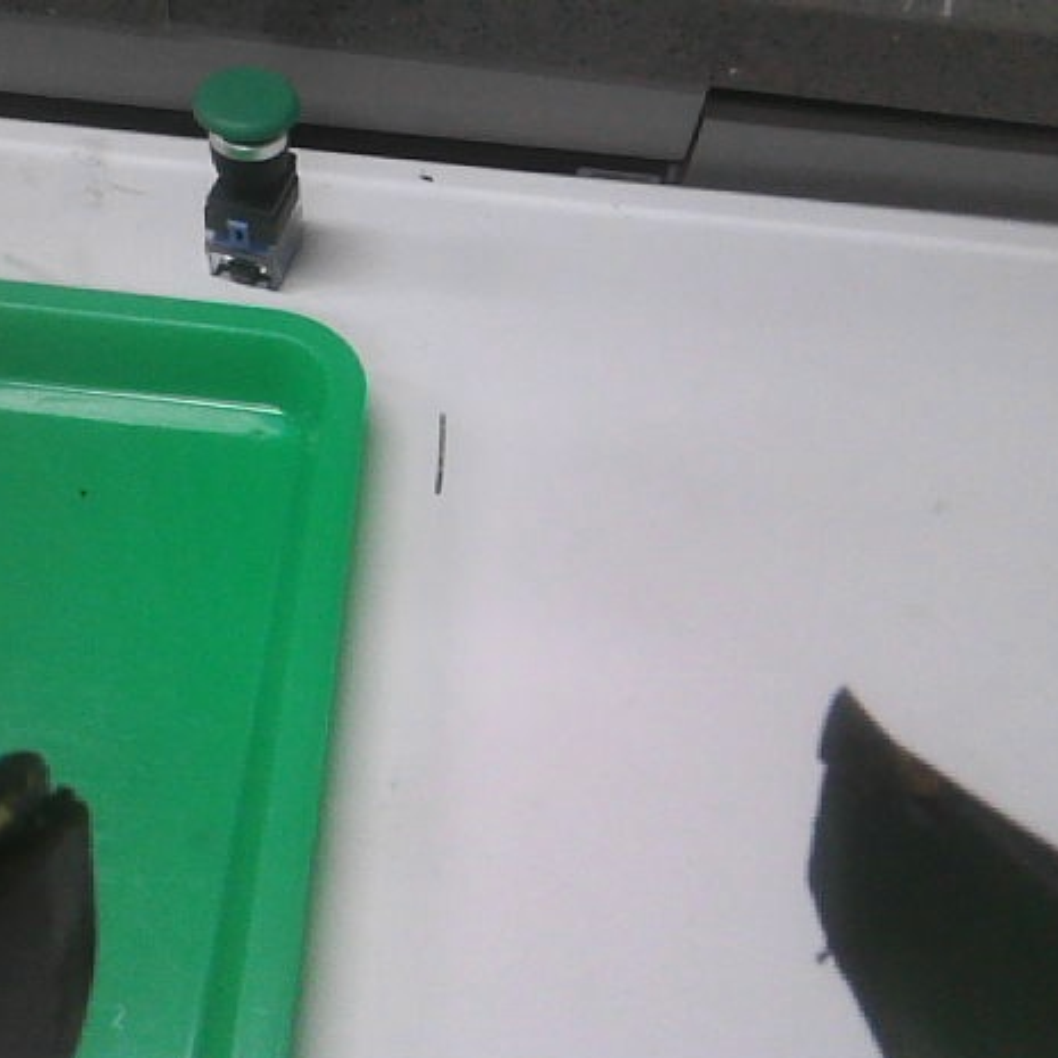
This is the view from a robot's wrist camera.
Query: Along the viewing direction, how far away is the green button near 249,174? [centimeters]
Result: That's 41.7cm.
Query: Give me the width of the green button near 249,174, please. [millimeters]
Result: 33mm
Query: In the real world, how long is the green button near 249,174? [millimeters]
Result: It comes to about 78mm.
